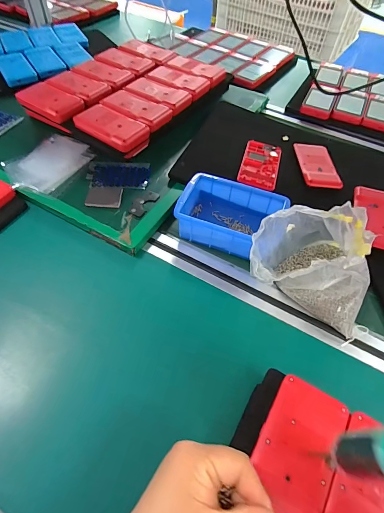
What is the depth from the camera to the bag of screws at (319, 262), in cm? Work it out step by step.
Opposite edges: (347, 202), (347, 339)
True size across the view: about 16.3 cm
Size in the image = 339 - 202 = 137 px
Focal length: about 310 px
Depth = focal length * true size / size in the image = 310 * 16.3 / 137 = 36.9 cm
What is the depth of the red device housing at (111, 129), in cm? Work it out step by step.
Opposite edges: (79, 113), (145, 142)
True size across the view: about 11.7 cm
Size in the image = sqrt((145 - 79)^2 + (142 - 113)^2) = 72 px
Depth = focal length * true size / size in the image = 310 * 11.7 / 72 = 50.4 cm
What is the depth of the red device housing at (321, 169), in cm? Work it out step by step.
Opposite edges: (293, 144), (341, 188)
True size across the view: about 11.3 cm
Size in the image = sqrt((341 - 293)^2 + (188 - 144)^2) = 65 px
Depth = focal length * true size / size in the image = 310 * 11.3 / 65 = 53.9 cm
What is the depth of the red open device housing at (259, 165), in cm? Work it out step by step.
Opposite edges: (266, 143), (254, 187)
True size across the view: about 7.6 cm
Size in the image = sqrt((266 - 254)^2 + (187 - 143)^2) = 46 px
Depth = focal length * true size / size in the image = 310 * 7.6 / 46 = 51.2 cm
